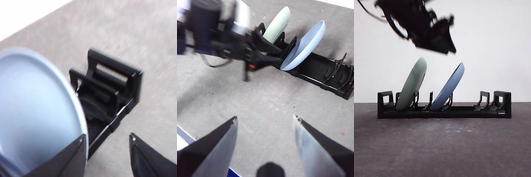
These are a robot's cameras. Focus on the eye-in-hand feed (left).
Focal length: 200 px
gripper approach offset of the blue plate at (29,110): 13.9 centimetres
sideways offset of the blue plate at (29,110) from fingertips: left by 10.7 centimetres
